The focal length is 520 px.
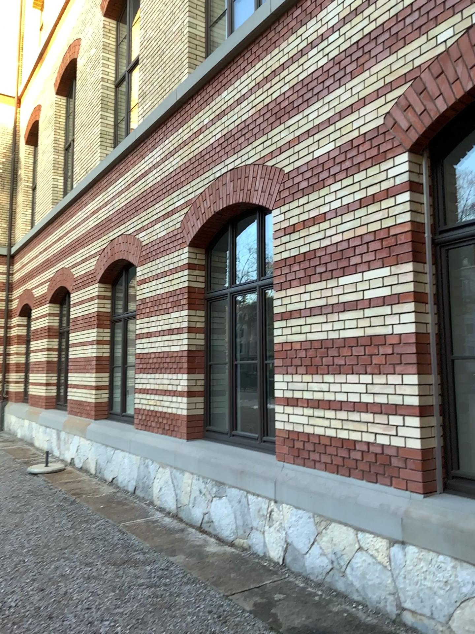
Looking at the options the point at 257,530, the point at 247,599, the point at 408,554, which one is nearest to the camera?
the point at 408,554

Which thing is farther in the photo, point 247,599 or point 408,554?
point 247,599

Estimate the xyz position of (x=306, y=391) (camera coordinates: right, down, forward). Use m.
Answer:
(0.59, 0.68, 4.41)

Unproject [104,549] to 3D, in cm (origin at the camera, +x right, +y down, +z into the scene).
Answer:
(-120, 216, 473)

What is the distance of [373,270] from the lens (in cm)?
389

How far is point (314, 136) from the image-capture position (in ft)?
14.9

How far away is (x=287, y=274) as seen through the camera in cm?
475

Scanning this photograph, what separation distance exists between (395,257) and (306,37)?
2.31 metres

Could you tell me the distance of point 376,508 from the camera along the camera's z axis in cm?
362

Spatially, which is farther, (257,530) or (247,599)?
(257,530)

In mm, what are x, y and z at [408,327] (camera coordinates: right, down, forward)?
(1205, 118, 3678)

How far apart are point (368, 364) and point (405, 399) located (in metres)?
0.37

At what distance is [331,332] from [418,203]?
117 centimetres

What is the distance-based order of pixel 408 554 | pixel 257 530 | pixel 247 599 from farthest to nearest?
pixel 257 530 > pixel 247 599 > pixel 408 554

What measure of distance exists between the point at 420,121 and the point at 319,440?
251 cm

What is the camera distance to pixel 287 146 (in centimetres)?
483

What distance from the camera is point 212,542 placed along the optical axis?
16.1ft

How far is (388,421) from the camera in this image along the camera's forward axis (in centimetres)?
373

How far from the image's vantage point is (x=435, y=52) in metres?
3.54

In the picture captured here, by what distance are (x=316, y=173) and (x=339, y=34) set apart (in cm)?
114

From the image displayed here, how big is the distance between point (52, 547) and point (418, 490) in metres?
3.28

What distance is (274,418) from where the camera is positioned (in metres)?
4.77

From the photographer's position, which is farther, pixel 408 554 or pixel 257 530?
pixel 257 530
